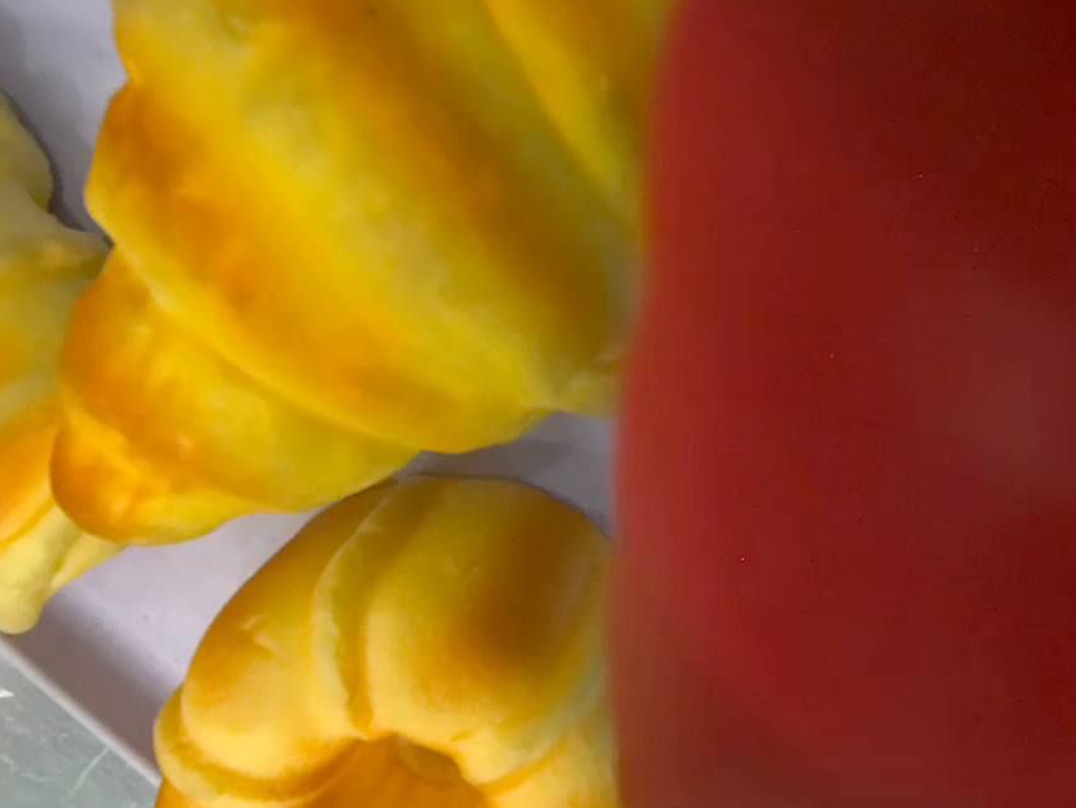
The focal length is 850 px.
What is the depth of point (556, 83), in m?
0.104
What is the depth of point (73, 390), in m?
0.114
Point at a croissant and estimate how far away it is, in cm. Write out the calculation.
Pixel: (391, 3)
Endpoints: (127, 82), (639, 191)
Apparent span = sqrt((639 - 127)^2 + (191 - 82)^2) = 523 px
True span ≈ 6.3 cm
Distance from the camera = focal length * true span / apparent span = 850 * 6.3 / 523 = 10.2 cm
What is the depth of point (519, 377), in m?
0.107
